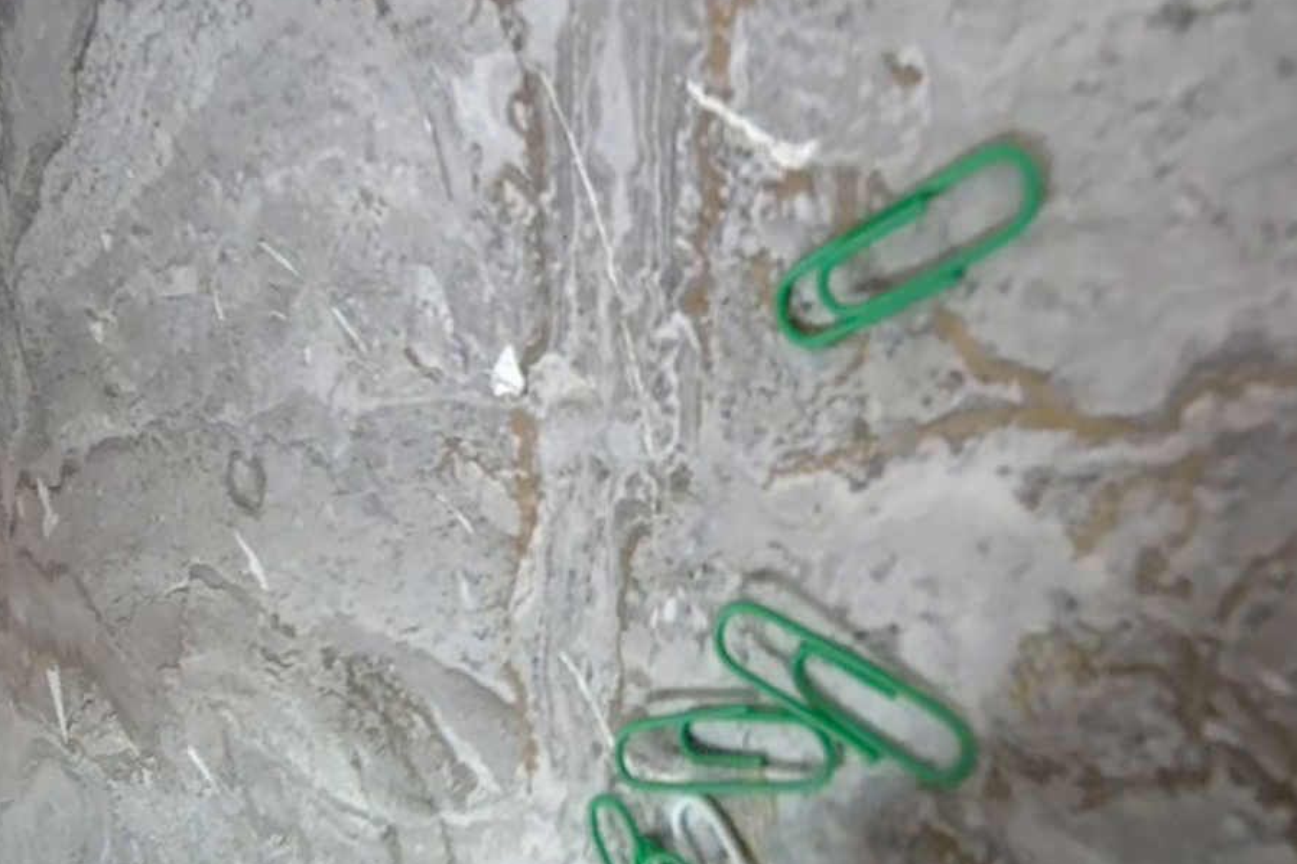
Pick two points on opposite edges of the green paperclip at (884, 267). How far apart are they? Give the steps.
Physical size ≈ 2.8 cm
Edges: (784, 333), (1039, 166)
Apparent size = √((1039 - 784)² + (333 - 166)²) = 305 px
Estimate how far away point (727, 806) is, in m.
0.111
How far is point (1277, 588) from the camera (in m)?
0.072
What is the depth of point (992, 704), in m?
0.088
